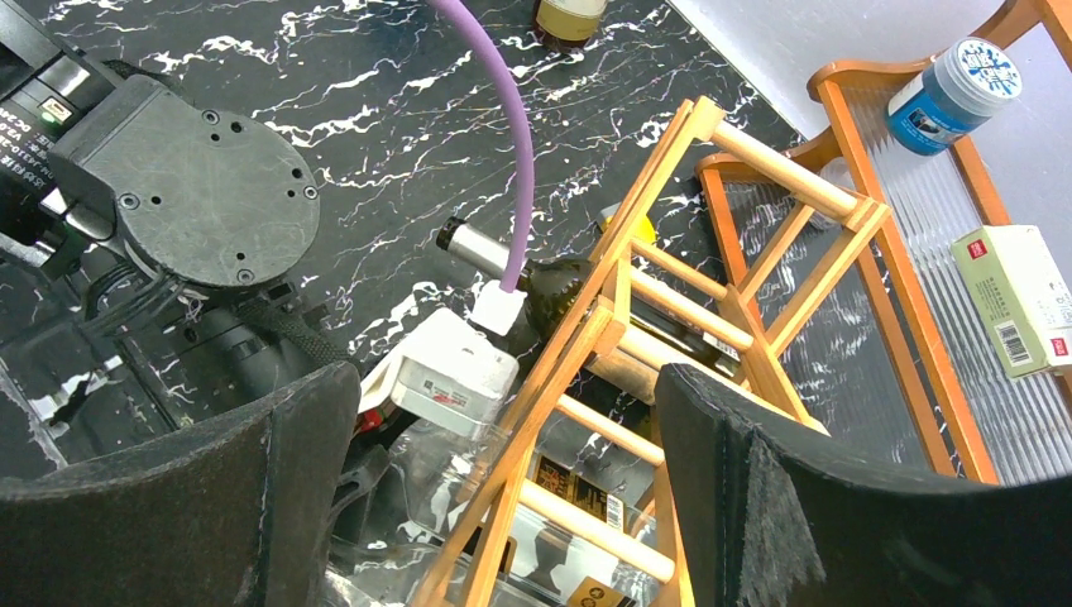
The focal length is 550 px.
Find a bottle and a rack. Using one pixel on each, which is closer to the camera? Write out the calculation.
Bottle: at (564, 37), depth ≈ 60.0 cm
Rack: at (597, 335), depth ≈ 25.2 cm
Compare the depths: 25.2 < 60.0
Closer to the camera: rack
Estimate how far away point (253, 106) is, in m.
0.512
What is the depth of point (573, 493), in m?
0.361
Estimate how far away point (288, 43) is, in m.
0.545
